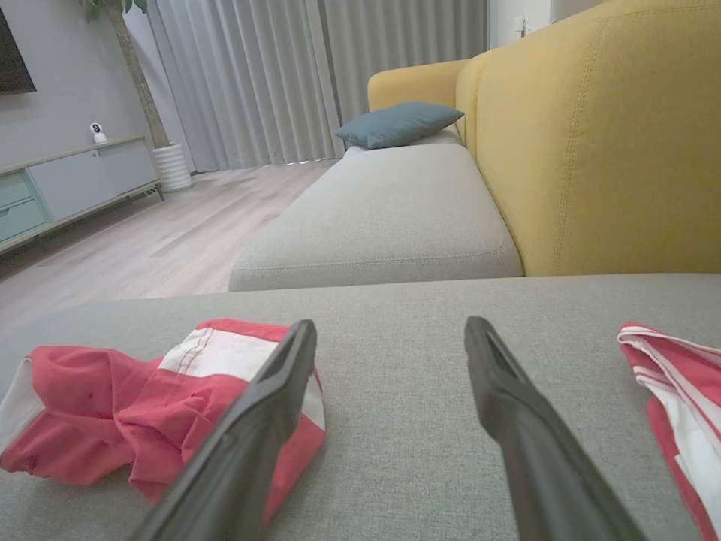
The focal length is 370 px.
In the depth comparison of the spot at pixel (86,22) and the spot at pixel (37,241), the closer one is the spot at pixel (37,241).
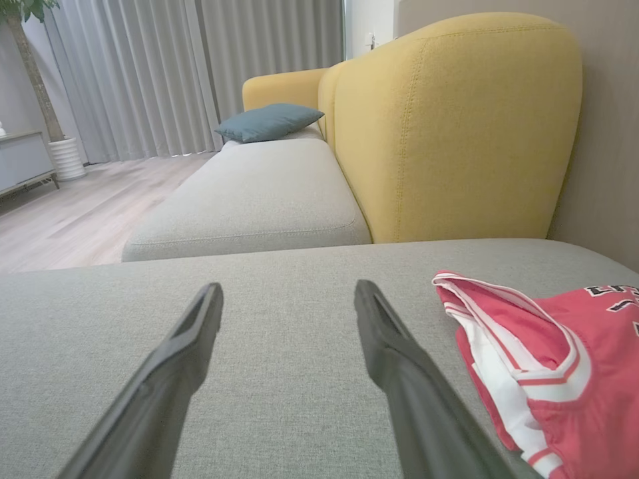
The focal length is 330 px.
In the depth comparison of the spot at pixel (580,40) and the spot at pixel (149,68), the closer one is the spot at pixel (580,40).
